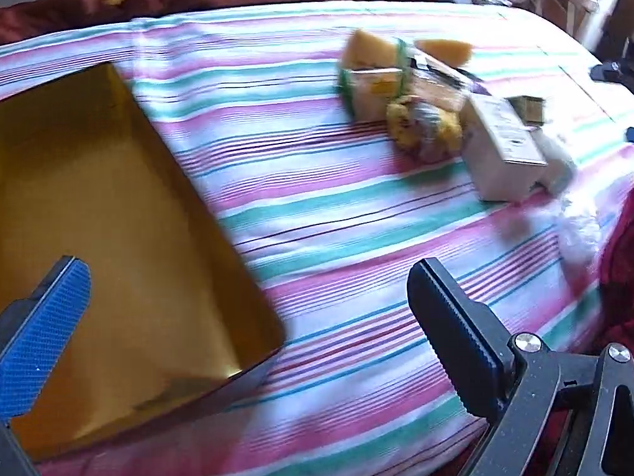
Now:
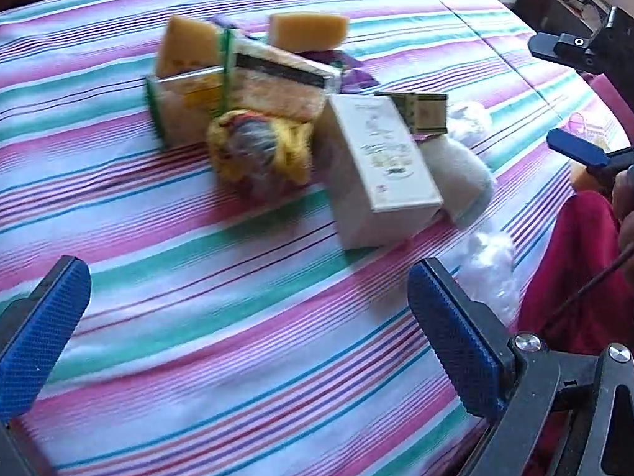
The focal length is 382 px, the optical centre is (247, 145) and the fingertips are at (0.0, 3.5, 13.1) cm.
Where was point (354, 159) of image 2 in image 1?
[489, 133]
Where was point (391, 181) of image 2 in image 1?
[514, 147]
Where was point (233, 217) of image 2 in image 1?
[407, 171]
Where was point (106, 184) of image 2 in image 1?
[312, 141]
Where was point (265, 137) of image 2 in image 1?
[433, 113]
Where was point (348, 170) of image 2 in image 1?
[483, 143]
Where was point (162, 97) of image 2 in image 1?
[354, 84]
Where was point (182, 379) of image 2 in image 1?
[383, 271]
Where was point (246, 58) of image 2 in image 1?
[415, 62]
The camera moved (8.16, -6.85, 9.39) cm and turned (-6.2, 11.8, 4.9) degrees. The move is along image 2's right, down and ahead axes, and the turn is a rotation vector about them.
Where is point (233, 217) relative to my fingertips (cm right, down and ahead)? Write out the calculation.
In image 1: (407, 171)
Lens distortion: small
With the camera's turn undone = (407, 171) rotated by (6.2, -11.8, -4.9) degrees = (321, 120)
Disparity in y = 120 − 217 = -97 px
Pixels from centre = 120 − 145 = -25 px
Depth = (focal length × move down − pixels from centre × move ahead) ÷ disparity = (382 × (-6.85) − (-25) × 9.39) ÷ (-97) = (-2616.7 − (-234.75)) ÷ (-97) = -2381.95 ÷ (-97) = 24.6 cm
Right of the camera = (x − centre x) × depth ÷ focal length = (233 − 247) × 24.6 ÷ 382 = -0.9 cm
Down from the camera = (y − centre y) × depth ÷ focal length = (217 − 145) × 24.6 ÷ 382 = 4.6 cm
Offset = (right, down, depth) − fingertips = (-0.9, 4.6, 24.6) − (0.0, 3.5, 13.1) = (-0.9, 1.1, 11.5) cm
Between the fingers? no
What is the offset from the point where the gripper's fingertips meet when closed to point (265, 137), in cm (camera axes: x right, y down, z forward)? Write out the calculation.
In image 1: (433, 113)
Lens distortion: too large to triangulate
Depth ≈ 23.5 cm
Right of the camera = (x − centre x) × depth ÷ focal length = (265 − 247) × 23.5 ÷ 382 = 1.1 cm
Down from the camera = (y − centre y) × depth ÷ focal length = (137 − 145) × 23.5 ÷ 382 = -0.5 cm
Offset = (right, down, depth) − fingertips = (1.1, -0.5, 23.5) − (0.0, 3.5, 13.1) = (1.1, -4.0, 10.4) cm
Between the fingers? no
